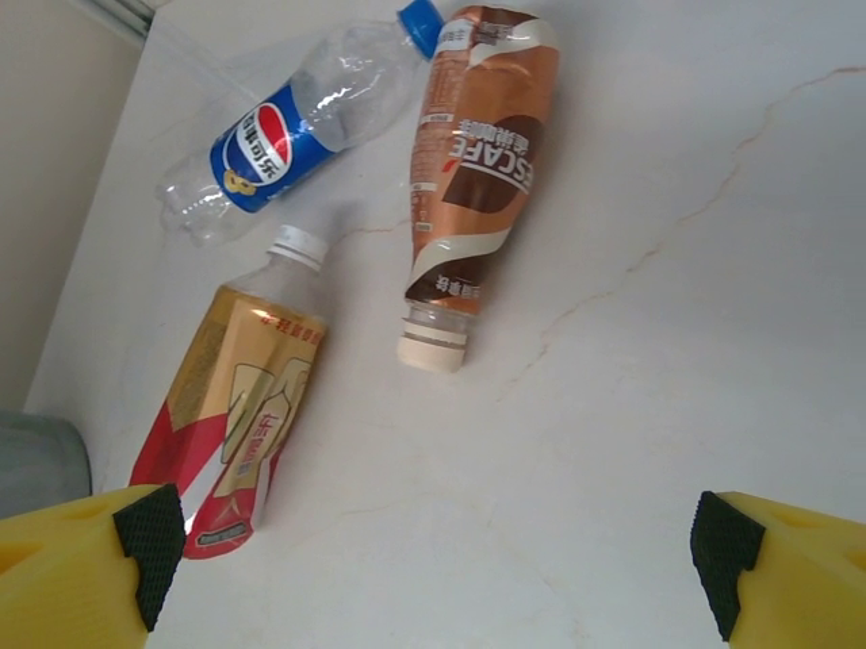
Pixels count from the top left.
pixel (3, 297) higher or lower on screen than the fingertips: higher
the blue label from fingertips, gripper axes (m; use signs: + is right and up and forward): (-0.103, 0.022, 0.268)
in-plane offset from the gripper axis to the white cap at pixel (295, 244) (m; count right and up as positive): (-0.079, -0.021)
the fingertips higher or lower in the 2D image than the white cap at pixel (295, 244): lower
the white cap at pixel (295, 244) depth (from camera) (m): 0.296
